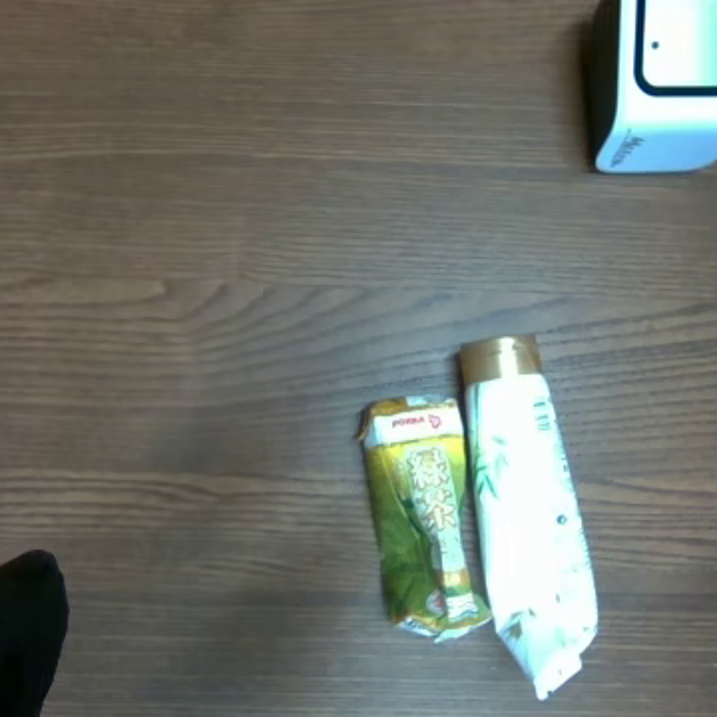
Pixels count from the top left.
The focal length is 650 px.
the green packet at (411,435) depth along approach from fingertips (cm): 24.4
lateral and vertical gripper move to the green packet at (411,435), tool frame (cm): right: 1.0, down: 13.0
